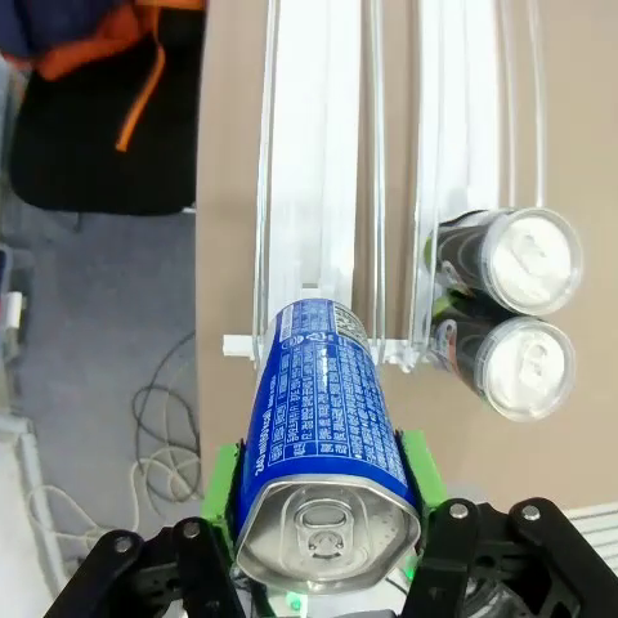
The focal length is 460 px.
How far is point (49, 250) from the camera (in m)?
1.284
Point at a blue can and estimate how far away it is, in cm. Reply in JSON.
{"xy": [326, 514], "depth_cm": 11.5}
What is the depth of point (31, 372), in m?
1.349
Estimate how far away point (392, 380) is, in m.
0.383
